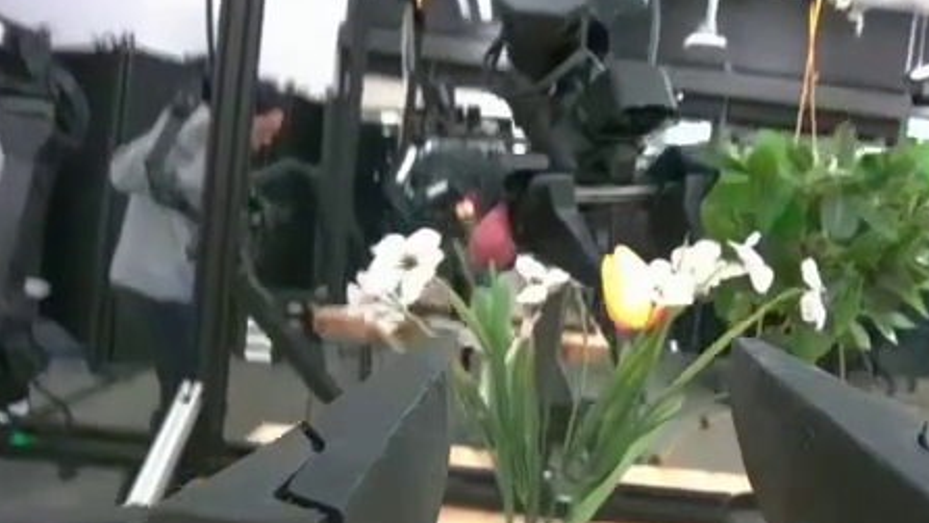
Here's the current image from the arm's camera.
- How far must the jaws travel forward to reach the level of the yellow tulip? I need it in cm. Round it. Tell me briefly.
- 27 cm from the fingertips.
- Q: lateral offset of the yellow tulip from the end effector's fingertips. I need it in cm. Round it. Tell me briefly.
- About 3 cm to the right.
